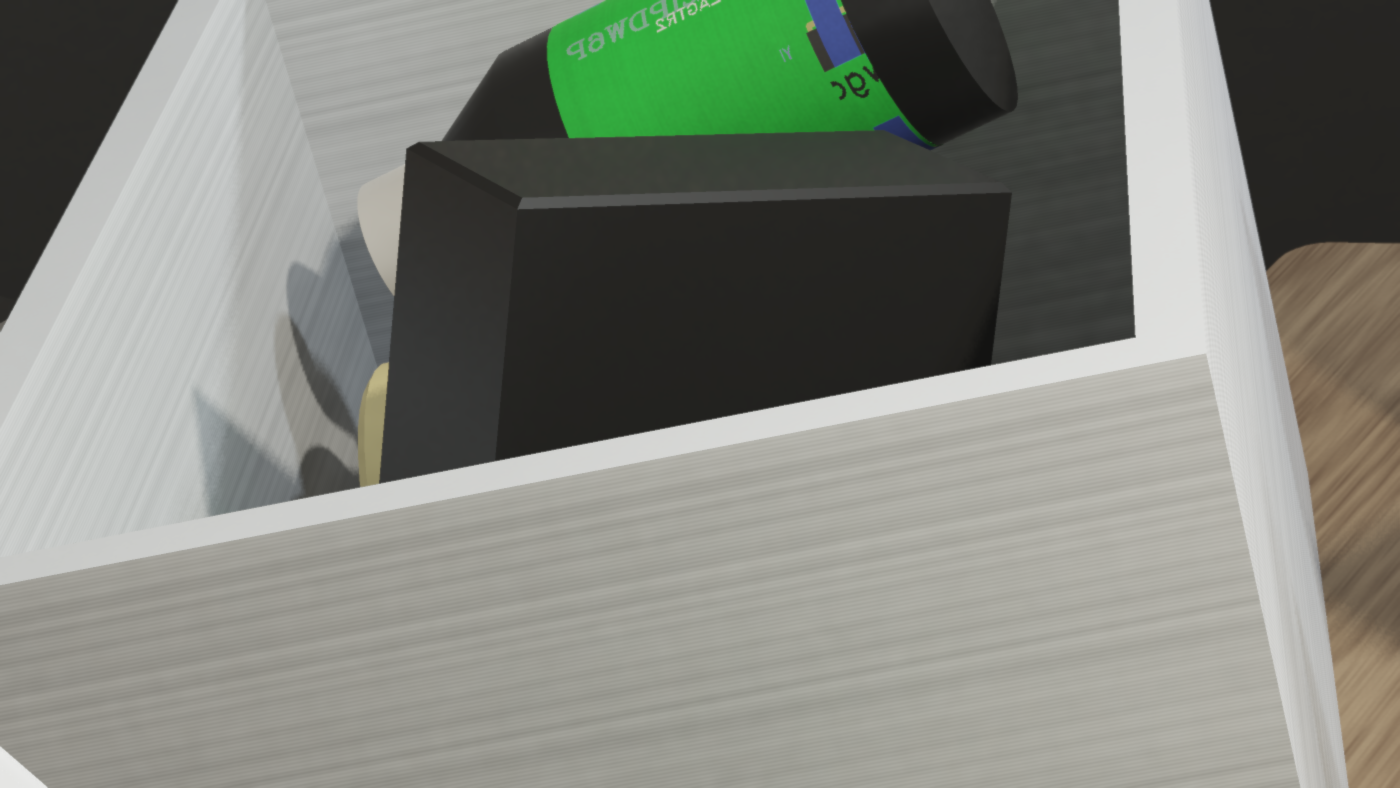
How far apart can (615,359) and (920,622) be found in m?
0.101

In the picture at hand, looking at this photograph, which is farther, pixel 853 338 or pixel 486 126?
pixel 486 126

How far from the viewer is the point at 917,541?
0.599 meters

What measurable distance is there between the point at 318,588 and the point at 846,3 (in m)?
0.209

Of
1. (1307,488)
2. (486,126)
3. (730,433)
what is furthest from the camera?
(1307,488)

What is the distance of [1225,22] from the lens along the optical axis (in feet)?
10.727

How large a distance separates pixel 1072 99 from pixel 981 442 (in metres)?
0.297

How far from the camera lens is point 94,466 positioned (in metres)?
0.711

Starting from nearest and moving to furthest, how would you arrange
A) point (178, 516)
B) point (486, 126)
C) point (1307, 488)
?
point (178, 516), point (486, 126), point (1307, 488)

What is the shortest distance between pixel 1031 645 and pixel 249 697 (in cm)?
11.4

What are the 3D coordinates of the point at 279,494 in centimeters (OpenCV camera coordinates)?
(-8.1, 1.9, 82.0)

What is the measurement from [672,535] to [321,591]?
5.2 cm

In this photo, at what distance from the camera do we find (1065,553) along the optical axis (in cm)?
59.8

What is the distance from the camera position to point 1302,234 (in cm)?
287.1

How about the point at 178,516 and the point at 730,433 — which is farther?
the point at 178,516

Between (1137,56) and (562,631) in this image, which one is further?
(1137,56)

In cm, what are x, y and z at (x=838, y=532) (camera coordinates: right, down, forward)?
(2.0, 2.0, 59.9)

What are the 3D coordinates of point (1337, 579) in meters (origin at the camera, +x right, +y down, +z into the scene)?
(0.132, 0.038, 0.875)

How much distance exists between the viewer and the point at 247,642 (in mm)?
614

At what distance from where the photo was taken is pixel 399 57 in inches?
34.86

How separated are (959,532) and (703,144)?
14.3 cm

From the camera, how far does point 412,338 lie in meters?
0.704

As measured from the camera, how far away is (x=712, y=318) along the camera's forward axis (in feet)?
2.274
